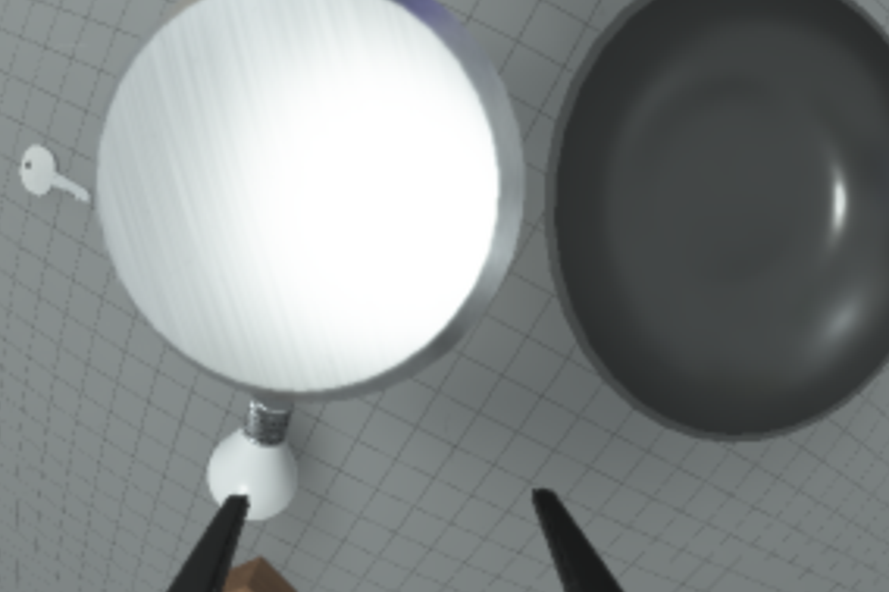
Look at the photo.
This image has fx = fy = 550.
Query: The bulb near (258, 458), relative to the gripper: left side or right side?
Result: left
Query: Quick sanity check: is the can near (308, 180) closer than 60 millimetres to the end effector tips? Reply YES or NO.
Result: NO
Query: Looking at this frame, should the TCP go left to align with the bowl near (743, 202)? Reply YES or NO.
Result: NO
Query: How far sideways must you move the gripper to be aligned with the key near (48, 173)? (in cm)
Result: 14.6 centimetres to the left
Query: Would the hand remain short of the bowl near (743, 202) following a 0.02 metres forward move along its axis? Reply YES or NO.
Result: YES
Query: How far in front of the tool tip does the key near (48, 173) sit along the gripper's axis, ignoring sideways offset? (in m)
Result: about 0.093 metres
